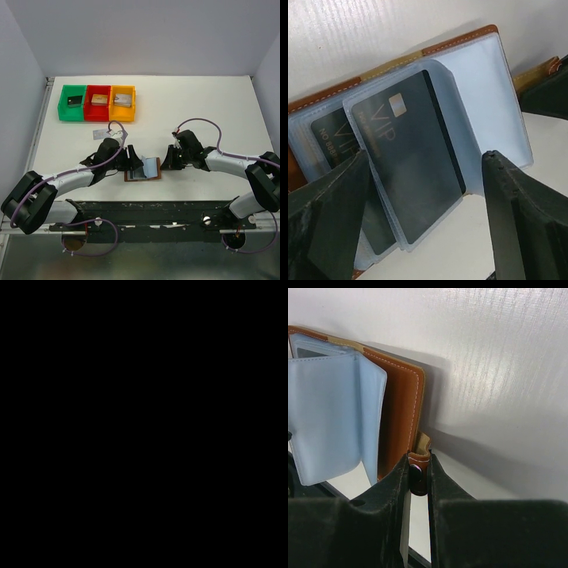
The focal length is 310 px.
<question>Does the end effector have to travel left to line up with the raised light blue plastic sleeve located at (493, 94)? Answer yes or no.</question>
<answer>no</answer>
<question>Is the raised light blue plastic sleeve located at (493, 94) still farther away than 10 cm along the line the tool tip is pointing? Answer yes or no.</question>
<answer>no</answer>
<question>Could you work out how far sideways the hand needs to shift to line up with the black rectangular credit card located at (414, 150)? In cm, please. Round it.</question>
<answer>Approximately 1 cm left.</answer>
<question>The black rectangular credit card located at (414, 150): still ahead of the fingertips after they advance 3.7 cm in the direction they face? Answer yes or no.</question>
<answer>no</answer>
